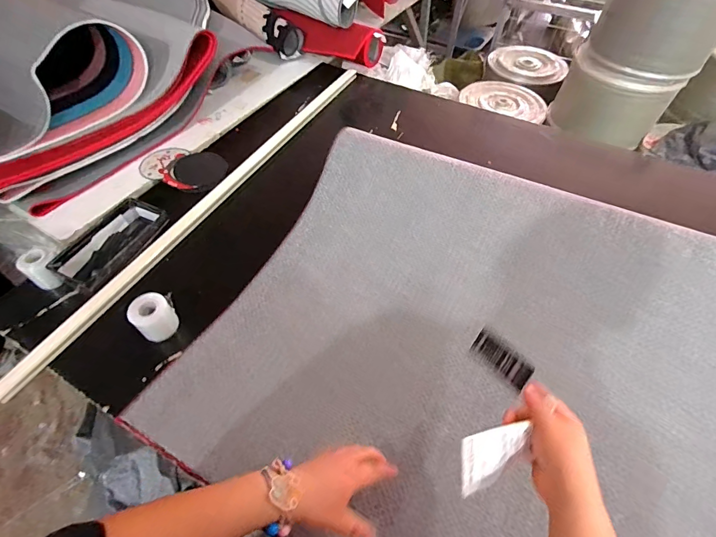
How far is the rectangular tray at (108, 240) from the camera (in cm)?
78.7
